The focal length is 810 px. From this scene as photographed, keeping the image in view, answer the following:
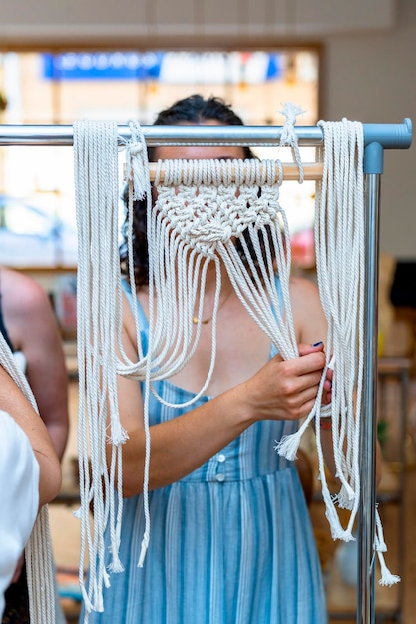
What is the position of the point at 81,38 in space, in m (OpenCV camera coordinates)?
(-0.79, -1.71, 5.07)

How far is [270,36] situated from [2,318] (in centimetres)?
411

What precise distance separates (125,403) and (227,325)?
20 cm

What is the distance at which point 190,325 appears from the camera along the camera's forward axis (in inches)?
35.8

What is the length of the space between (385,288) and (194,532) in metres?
3.67

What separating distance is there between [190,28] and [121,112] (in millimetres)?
789

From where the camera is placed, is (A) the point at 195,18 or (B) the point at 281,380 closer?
(B) the point at 281,380

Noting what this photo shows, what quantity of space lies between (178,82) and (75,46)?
2.25ft

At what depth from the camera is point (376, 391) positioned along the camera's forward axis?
93cm

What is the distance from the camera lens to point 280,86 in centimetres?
532

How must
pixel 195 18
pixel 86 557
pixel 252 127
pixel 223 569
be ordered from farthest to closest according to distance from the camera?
pixel 195 18 → pixel 86 557 → pixel 223 569 → pixel 252 127

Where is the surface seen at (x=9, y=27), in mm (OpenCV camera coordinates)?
(-1214, -1742, 4977)

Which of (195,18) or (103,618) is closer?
(103,618)

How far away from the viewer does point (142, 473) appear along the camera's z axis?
1062mm

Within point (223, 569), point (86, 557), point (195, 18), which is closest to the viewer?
point (223, 569)

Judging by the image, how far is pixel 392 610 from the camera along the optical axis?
238cm

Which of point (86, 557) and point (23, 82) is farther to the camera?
point (23, 82)

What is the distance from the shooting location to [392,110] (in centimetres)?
514

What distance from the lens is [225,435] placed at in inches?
38.4

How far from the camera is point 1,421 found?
0.72 metres

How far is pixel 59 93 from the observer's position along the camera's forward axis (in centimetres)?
542

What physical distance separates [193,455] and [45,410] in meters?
0.48

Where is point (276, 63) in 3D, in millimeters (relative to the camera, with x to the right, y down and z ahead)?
(445, -1607, 5254)
